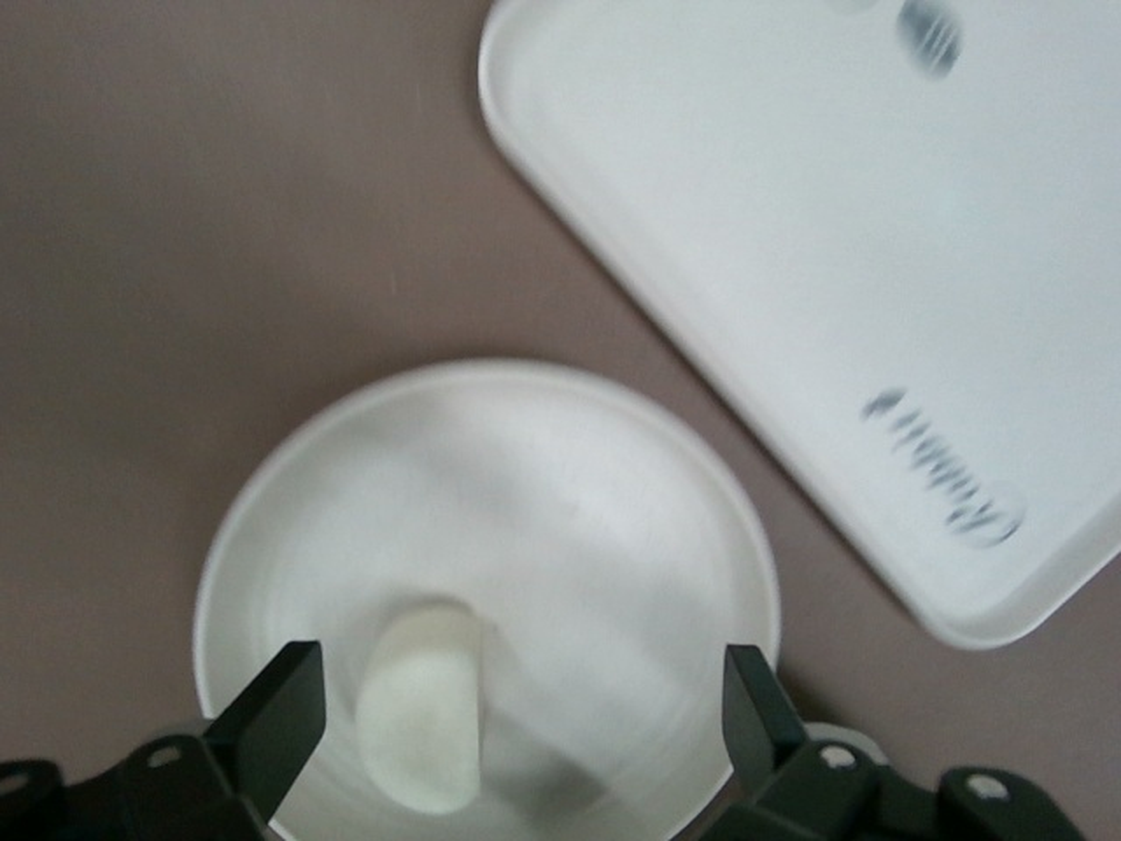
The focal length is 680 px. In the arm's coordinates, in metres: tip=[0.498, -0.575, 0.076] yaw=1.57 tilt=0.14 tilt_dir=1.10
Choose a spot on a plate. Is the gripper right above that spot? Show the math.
Plate: at (531, 494)
Spot straight below the gripper: (508, 567)
Error right in the image ~ 0.009 m
Error up in the image ~ 0.027 m
Image right, in the arm's axes = (cos(yaw), sin(yaw)) = (cos(1.57), sin(1.57)) = (0.001, 1.000)
Image up, in the arm's axes = (-sin(yaw), cos(yaw)) = (-1.000, 0.001)
Move = error right * image right + error up * image up = 0.009 * (0.001, 1.000) + 0.027 * (-1.000, 0.001) = (-0.027, 0.009) m
New position = tip + move = (0.498, -0.575) + (-0.027, 0.009) = (0.471, -0.566) m
Length of the move = sqrt((-0.027)**2 + 0.009**2) = 0.028 m
Lined up (within 0.02 m)? 0.028 >= 0.02, so no
